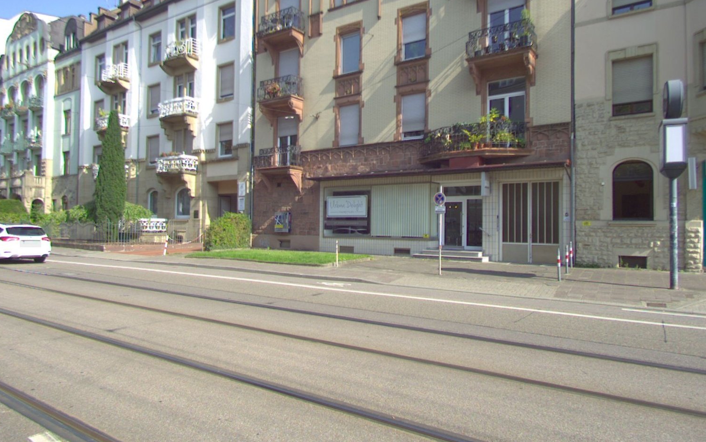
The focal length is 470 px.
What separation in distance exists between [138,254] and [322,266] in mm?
11998

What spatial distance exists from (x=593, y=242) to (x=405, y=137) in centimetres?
884

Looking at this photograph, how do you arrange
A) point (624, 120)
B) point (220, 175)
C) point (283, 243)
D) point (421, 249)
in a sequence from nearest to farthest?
point (624, 120) → point (421, 249) → point (283, 243) → point (220, 175)

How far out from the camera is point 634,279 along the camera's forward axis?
1388 centimetres

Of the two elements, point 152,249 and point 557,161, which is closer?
point 557,161

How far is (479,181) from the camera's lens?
64.3ft

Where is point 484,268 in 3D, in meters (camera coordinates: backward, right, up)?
(-16.96, 4.67, -1.62)

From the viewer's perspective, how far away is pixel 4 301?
845cm

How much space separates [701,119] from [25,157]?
49.5 m

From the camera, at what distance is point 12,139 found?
4520cm

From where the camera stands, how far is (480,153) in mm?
18135

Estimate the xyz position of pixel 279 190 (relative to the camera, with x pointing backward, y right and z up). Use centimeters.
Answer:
(-2510, -392, 160)

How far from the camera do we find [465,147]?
62.6ft

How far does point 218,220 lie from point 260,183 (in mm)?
3279

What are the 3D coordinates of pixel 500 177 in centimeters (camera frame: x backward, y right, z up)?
(-1862, 576, 163)

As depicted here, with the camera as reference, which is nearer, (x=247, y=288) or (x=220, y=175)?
(x=247, y=288)

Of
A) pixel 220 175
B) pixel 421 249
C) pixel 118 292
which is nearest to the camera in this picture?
pixel 118 292

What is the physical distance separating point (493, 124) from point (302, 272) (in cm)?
902

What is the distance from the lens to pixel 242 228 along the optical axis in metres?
25.3

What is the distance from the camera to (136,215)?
27009 millimetres

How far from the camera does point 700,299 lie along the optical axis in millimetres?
11017

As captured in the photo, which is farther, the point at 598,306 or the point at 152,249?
the point at 152,249

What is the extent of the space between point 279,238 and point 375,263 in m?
8.14
